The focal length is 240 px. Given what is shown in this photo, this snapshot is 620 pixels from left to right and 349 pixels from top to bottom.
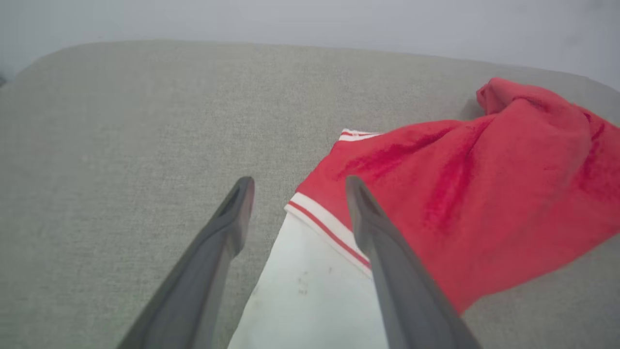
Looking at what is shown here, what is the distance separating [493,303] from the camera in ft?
0.56

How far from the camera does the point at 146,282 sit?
0.15 m

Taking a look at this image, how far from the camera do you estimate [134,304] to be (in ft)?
0.48

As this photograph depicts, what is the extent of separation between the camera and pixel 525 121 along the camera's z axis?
179 mm

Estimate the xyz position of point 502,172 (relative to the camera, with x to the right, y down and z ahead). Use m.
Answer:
(0.141, 0.004, 0.169)

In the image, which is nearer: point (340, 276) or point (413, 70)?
point (340, 276)

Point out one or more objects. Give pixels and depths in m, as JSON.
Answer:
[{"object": "white sleeve", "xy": [310, 286], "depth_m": 0.164}]

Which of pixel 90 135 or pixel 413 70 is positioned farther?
pixel 413 70

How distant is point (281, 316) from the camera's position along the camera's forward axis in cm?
15.3

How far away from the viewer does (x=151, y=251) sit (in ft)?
0.54

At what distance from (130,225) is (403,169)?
0.22 m

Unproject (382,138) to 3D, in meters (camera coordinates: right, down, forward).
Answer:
(0.066, -0.025, 0.213)

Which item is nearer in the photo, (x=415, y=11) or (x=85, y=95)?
(x=85, y=95)

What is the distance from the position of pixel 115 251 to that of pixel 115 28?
0.55 m

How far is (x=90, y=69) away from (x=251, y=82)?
0.21 meters

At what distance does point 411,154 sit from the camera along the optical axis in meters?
0.20

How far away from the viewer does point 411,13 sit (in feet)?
1.67

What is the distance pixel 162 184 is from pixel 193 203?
0.03 metres
